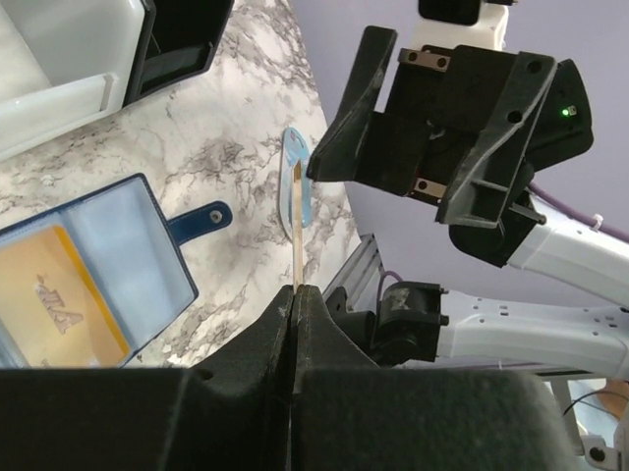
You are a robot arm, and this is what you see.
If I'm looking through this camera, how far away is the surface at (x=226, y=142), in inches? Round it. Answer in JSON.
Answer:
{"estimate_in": 17}
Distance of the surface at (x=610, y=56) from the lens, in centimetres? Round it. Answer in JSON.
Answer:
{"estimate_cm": 59}
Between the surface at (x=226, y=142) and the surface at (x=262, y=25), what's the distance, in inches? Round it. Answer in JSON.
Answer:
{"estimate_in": 9}
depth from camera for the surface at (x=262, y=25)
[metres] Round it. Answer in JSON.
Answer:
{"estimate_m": 0.56}
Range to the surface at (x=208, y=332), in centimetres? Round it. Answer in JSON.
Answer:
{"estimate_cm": 35}
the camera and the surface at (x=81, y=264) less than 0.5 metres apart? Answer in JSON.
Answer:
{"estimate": true}
